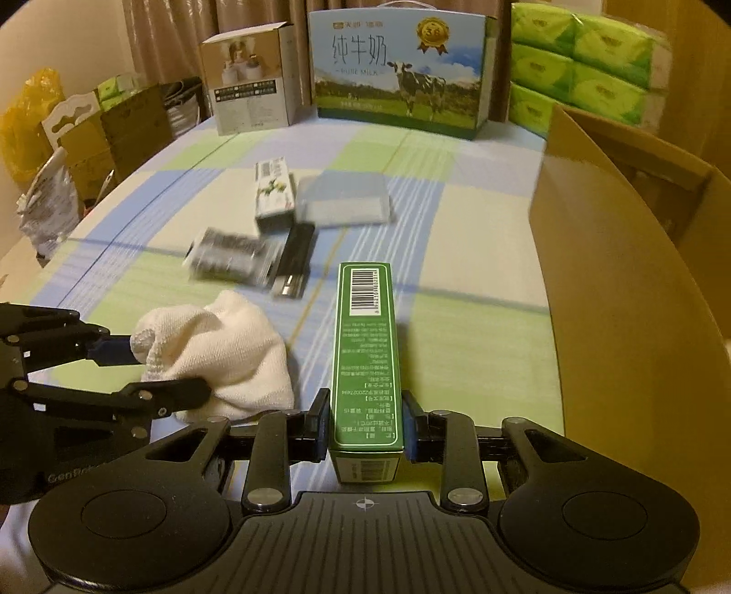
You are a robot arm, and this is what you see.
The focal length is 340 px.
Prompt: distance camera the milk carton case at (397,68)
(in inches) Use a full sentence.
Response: Measured from the camera, the milk carton case at (397,68) is 15.9 in away.

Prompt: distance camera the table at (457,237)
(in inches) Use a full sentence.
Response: Measured from the camera, the table at (457,237) is 11.7 in away.

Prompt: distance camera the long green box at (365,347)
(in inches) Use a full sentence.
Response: Measured from the camera, the long green box at (365,347) is 5.6 in away.

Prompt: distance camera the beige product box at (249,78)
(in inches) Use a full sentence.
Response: Measured from the camera, the beige product box at (249,78) is 16.7 in away.

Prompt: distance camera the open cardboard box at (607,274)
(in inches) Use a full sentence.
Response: Measured from the camera, the open cardboard box at (607,274) is 5.7 in away.

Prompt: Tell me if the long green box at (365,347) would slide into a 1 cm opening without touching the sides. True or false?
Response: false

